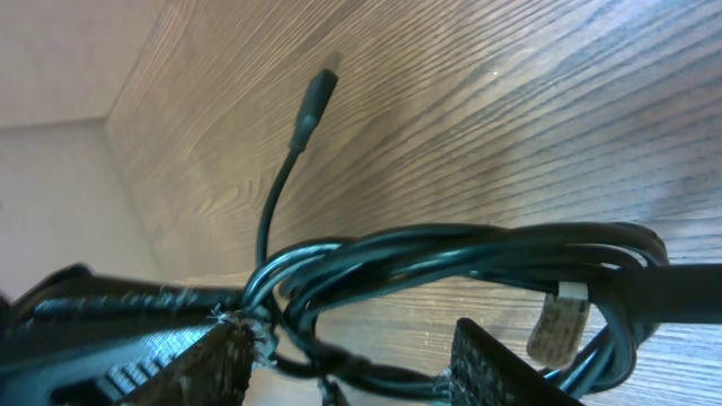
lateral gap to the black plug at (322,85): Left by 3 centimeters.
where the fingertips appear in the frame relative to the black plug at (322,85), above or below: Below.
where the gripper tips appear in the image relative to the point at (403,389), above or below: Above.
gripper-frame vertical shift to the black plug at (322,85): Up by 3 centimeters.
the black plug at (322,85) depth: 33 centimeters.
